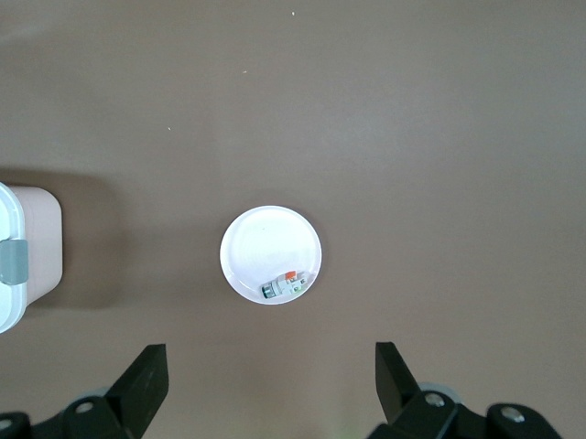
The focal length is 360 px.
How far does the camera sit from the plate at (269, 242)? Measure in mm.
657 mm, roughly.
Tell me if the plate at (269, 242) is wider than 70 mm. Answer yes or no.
yes
